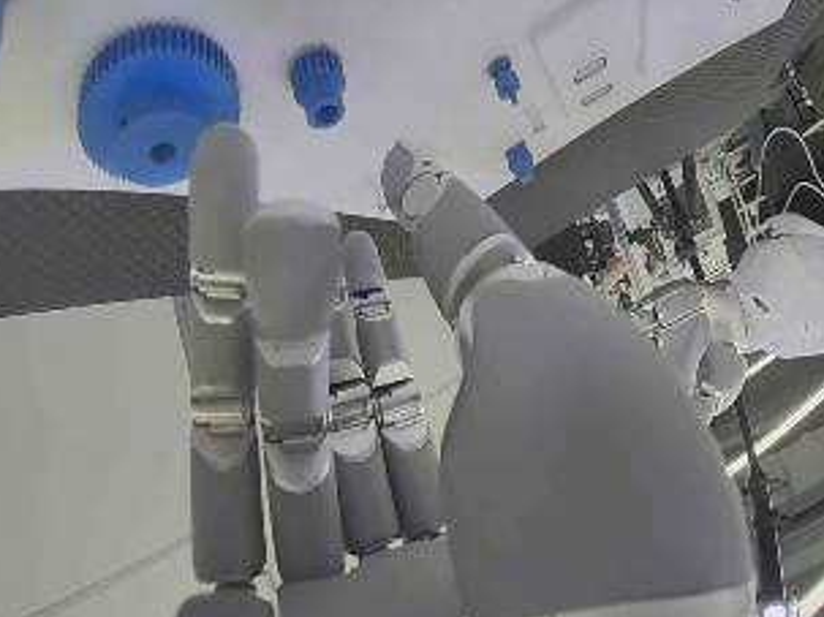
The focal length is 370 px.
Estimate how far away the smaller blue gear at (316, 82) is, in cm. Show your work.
True size: about 2.8 cm
Endpoints: (316, 47), (316, 129)
Apparent size = 129 - 47 = 82 px
Depth = focal length * true size / apparent size = 370 * 2.8 / 82 = 12.6 cm
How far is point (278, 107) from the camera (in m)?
0.143
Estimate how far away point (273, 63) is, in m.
0.121
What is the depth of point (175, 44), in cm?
8.4
